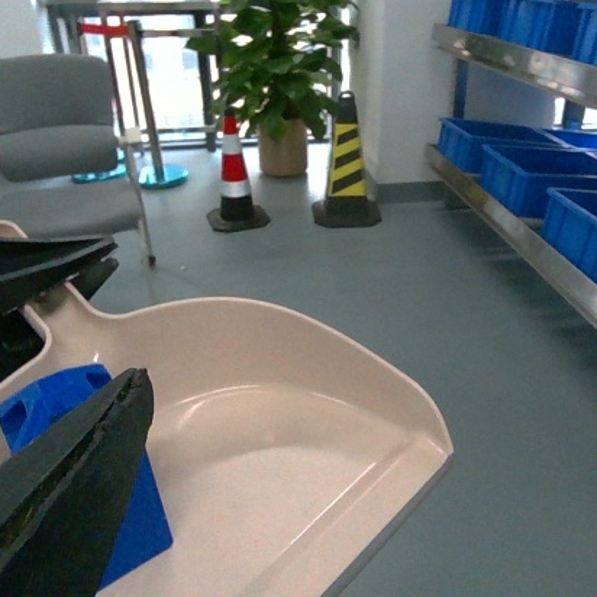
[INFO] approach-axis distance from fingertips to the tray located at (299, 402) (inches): 6.5
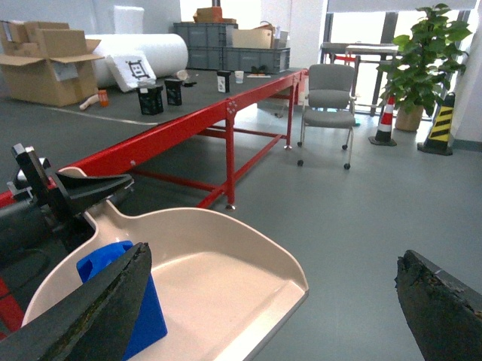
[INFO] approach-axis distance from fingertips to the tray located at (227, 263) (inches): 6.6
